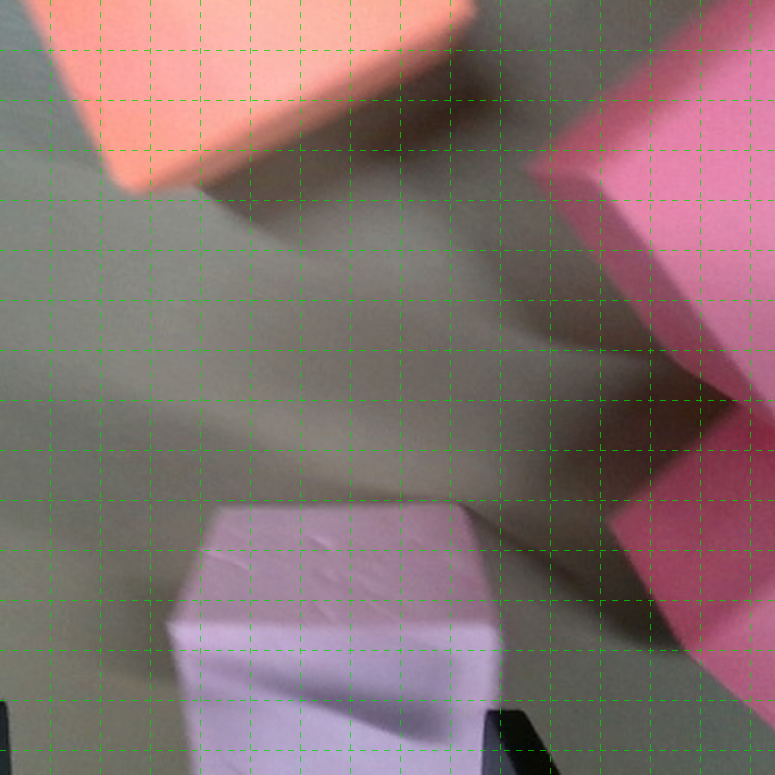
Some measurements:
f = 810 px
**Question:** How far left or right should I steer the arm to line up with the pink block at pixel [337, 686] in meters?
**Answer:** 0.018 meters right

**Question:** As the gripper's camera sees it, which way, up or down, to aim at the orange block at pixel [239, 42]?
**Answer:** Up

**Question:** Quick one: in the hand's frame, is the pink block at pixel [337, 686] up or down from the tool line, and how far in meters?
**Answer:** 0.015 meters up

